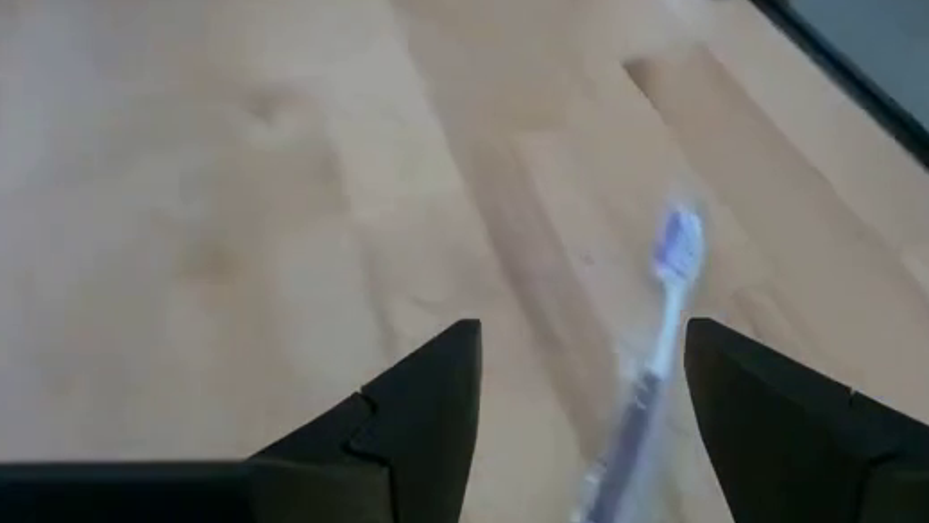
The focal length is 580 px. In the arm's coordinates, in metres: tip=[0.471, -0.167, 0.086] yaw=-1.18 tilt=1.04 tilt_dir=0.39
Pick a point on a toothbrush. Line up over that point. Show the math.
Toothbrush: pixel (636, 430)
Where the gripper would land: (563, 476)
Error right in the picture ≈ 0.023 m
Error up in the picture ≈ 0.013 m
Picture right, in the arm's axes = (cos(yaw), sin(yaw)) = (cos(-1.18), sin(-1.18)) = (0.381, -0.925)
Picture up, in the arm's axes = (-sin(yaw), cos(yaw)) = (0.925, 0.381)
Move = error right × picture right + error up × picture up = 0.023 × (0.381, -0.925) + 0.013 × (0.925, 0.381) = (0.021, -0.016) m
New position = tip + move = (0.471, -0.167) + (0.021, -0.016) = (0.492, -0.183) m
Length of the move = √(0.021² + (-0.016)²) = 0.026 m
Lined up already (within 0.02 m)? 0.026 ≥ 0.02, so no
